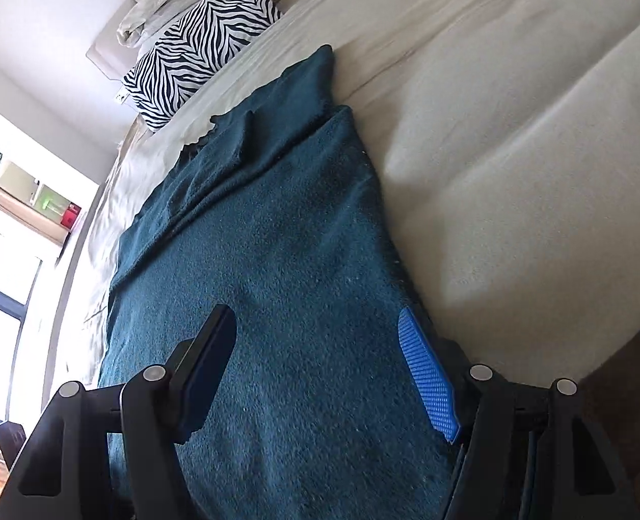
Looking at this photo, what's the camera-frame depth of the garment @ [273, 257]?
23.7 centimeters
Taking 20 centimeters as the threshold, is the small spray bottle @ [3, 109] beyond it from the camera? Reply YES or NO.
Not in frame
